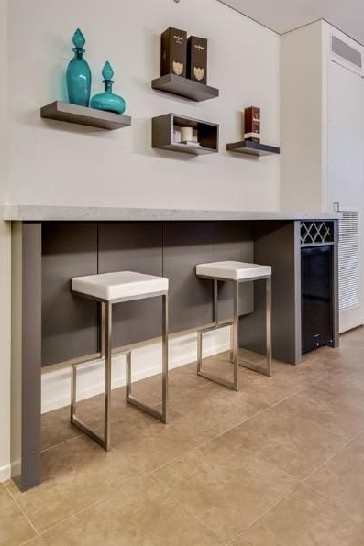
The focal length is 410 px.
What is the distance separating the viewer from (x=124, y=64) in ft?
8.05

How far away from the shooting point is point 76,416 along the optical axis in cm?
224

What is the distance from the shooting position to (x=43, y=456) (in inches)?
74.0

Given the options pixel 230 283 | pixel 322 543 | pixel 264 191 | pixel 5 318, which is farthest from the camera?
pixel 264 191

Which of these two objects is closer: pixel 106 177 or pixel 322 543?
pixel 322 543

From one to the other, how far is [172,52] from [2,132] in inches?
56.2

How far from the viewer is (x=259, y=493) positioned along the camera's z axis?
1.62 meters

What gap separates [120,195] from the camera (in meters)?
2.50

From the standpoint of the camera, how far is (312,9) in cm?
313

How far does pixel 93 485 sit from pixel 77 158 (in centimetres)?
163

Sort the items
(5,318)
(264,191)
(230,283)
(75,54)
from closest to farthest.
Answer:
(5,318)
(75,54)
(230,283)
(264,191)

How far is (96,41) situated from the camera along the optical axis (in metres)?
2.31

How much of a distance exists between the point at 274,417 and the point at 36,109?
2.06 m

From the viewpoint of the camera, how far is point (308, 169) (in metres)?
3.45

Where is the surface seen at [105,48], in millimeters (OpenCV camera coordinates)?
(-458, -1356, 2358)

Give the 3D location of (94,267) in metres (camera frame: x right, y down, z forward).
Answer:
(-0.47, -0.03, 2.21)

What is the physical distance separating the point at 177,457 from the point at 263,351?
4.91ft

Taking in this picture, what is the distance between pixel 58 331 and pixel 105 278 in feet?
1.16

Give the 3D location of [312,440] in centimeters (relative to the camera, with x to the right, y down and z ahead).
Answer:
(62, 79, 200)

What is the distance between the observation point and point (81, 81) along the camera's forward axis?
2102mm

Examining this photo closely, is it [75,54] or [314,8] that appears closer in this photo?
[75,54]

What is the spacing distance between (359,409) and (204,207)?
5.42 ft

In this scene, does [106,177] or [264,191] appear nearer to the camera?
[106,177]
